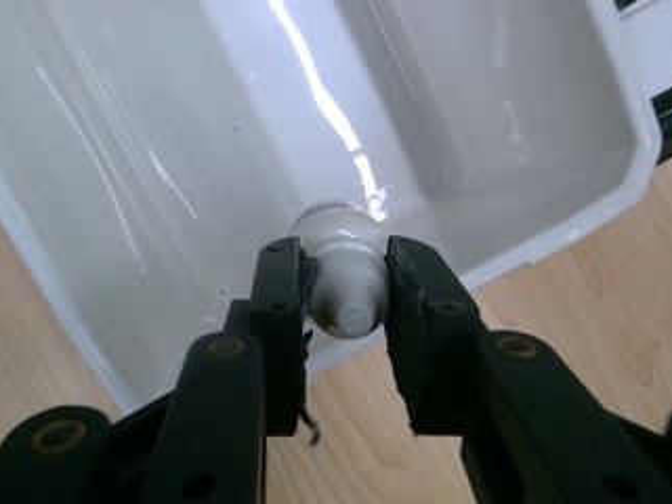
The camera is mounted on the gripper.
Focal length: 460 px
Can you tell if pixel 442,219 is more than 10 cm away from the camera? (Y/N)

Y

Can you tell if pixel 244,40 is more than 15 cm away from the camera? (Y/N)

Y

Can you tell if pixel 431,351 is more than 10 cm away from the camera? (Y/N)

N

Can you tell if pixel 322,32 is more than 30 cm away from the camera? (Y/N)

N

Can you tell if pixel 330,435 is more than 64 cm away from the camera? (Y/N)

N

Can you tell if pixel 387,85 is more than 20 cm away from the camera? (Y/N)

Y

